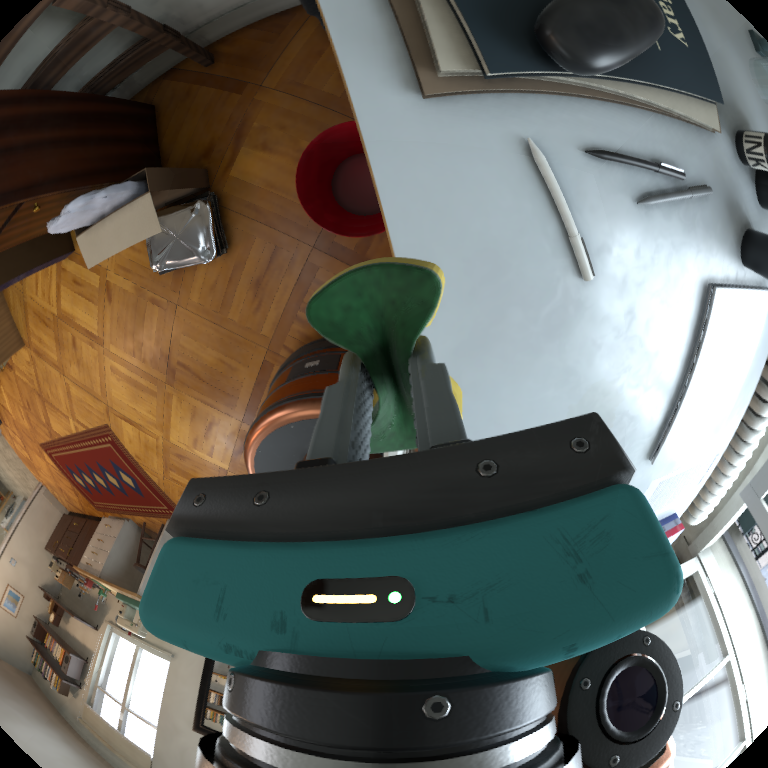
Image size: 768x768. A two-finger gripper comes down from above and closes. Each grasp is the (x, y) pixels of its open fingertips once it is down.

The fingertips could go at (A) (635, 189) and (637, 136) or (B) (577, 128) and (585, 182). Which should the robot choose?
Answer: A

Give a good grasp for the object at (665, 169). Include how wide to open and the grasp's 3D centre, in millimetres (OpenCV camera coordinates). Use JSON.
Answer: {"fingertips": [[637, 148], [638, 178]], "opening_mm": 31, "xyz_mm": [243, -211, 170]}

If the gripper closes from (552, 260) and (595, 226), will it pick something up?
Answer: Yes

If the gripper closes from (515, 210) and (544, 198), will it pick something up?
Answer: No

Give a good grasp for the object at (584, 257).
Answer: [[549, 218], [574, 205]]

